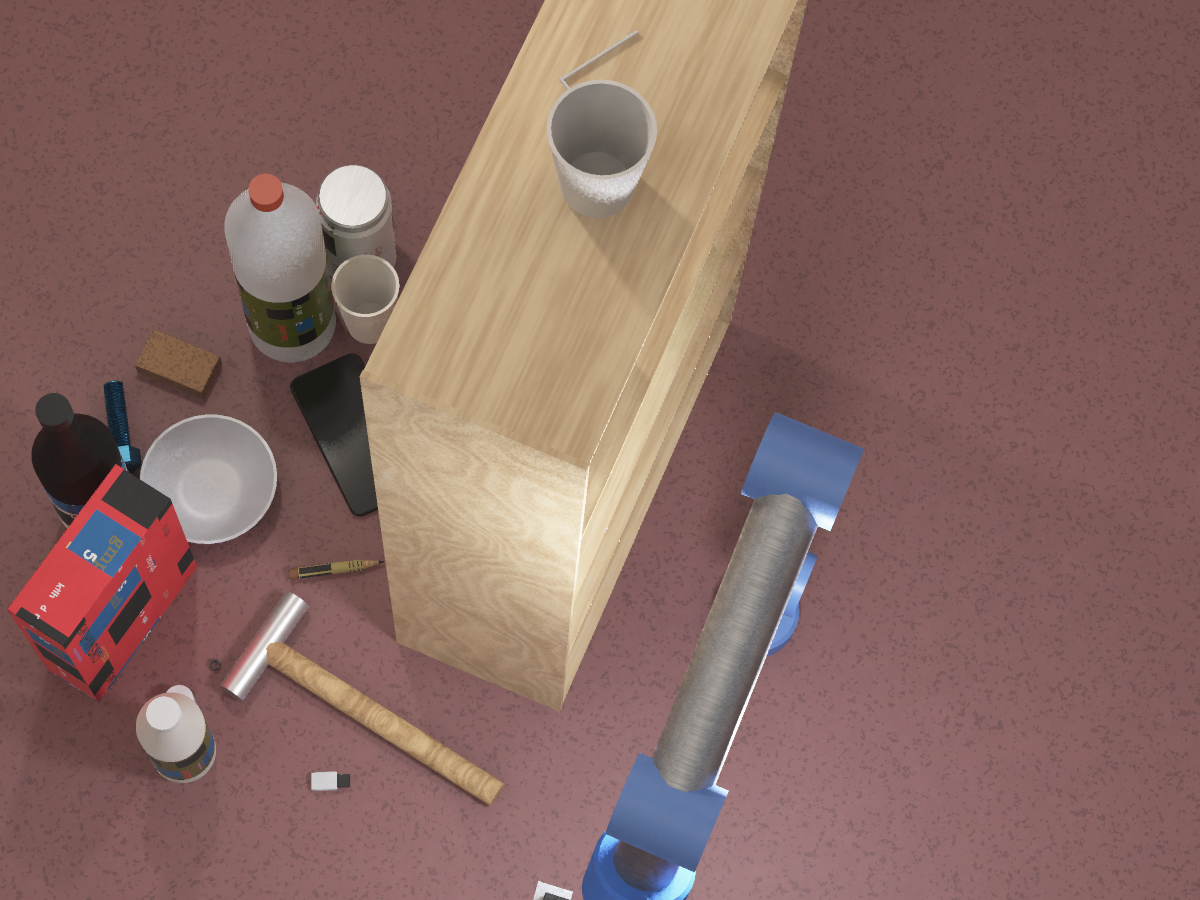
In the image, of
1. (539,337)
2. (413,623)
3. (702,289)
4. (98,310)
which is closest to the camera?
(539,337)

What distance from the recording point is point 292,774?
93.16 inches

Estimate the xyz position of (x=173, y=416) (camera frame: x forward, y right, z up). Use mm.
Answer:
(2478, -420, 33)

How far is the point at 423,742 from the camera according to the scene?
2356mm

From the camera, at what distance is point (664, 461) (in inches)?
97.54

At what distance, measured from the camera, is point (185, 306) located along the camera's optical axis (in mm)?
2517

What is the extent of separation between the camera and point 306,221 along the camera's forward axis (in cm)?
227.6

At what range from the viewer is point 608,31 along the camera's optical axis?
1.830 meters

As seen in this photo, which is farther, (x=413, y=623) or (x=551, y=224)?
(x=413, y=623)

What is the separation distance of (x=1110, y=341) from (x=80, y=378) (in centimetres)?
103.2

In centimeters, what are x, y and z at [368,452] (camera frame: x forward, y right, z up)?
(246.5, -22.7, -0.2)

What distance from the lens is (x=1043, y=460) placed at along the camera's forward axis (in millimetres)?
2500

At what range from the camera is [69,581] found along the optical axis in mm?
2197

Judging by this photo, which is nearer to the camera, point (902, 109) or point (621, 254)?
point (621, 254)

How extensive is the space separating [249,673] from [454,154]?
23.03 inches

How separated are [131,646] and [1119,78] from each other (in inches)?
46.26

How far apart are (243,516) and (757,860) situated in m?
0.593
